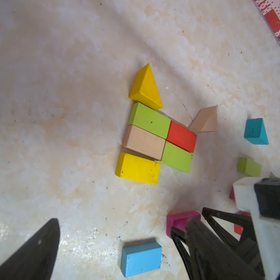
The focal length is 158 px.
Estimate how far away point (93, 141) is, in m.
0.20
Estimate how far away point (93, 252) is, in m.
0.20
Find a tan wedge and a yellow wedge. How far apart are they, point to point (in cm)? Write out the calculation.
Tan wedge: pixel (206, 120), depth: about 25.3 cm
Yellow wedge: pixel (146, 87), depth: about 20.1 cm
Gap in the image plane: about 10.8 cm
Depth gap = 25.3 - 20.1 = 5.2 cm
Straight-line distance = sqrt(gap in the image plane^2 + depth gap^2) = sqrt(10.8^2 + 5.2^2) = 12.0 cm
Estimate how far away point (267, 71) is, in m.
0.40
